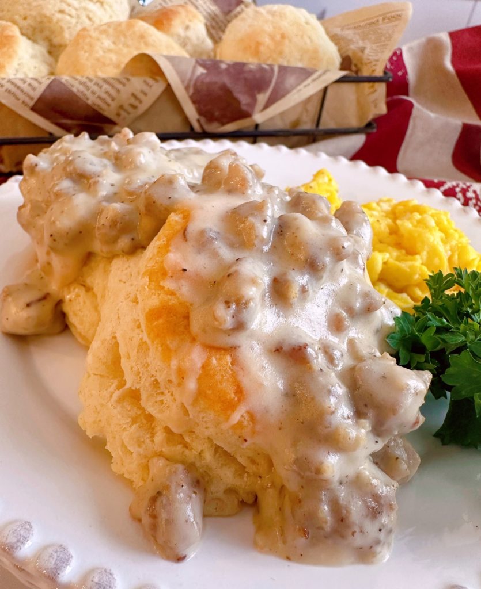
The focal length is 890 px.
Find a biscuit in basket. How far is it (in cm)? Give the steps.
Pixel: (113, 48)
Endpoints: (58, 60), (168, 37)
Size in the image = √((168 − 58)² + (60 − 37)²) = 112 px
Physical size ≈ 6.3 cm
Distance = focal length × physical size / size in the image = 890 × 6.3 / 112 = 50.1 cm
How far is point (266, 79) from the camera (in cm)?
48.5
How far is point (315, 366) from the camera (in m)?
0.31
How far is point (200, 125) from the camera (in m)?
0.49
